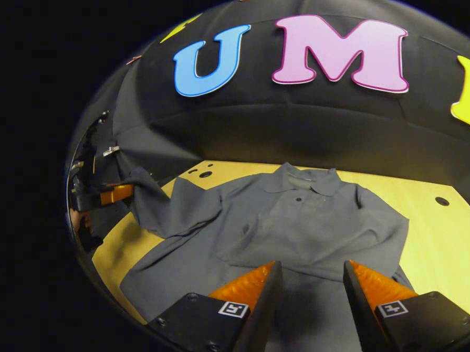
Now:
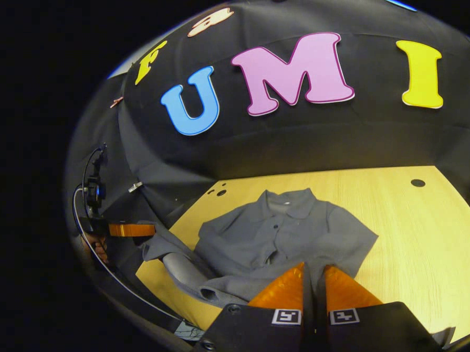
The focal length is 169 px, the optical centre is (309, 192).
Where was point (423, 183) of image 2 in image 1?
[447, 202]
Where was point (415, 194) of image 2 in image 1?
[441, 211]
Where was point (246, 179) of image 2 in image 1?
[239, 163]
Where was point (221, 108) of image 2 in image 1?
[239, 68]
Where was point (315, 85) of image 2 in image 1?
[367, 68]
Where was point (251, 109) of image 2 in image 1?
[277, 75]
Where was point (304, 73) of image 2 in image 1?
[359, 52]
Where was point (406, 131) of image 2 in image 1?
[441, 144]
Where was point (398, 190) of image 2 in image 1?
[424, 204]
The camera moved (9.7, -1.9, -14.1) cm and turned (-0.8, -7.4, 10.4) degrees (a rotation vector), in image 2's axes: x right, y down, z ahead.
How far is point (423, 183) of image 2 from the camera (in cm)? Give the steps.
Same point in image 1: (447, 202)
Lens distortion: too large to triangulate
Estimated depth ≈ 49.6 cm
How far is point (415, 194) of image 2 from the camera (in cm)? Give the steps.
Same point in image 1: (441, 211)
Lens distortion: too large to triangulate
Estimated depth ≈ 46.3 cm
